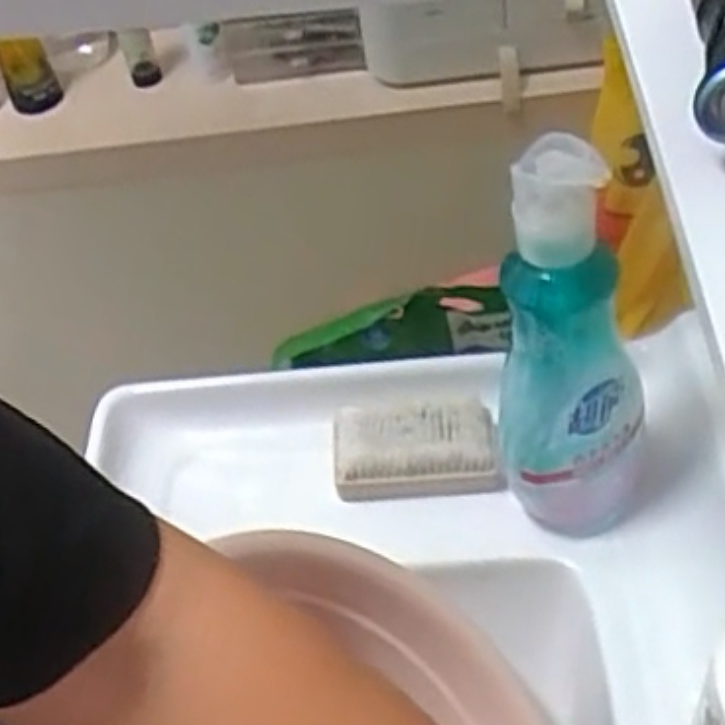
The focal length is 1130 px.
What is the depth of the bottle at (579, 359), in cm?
67.6
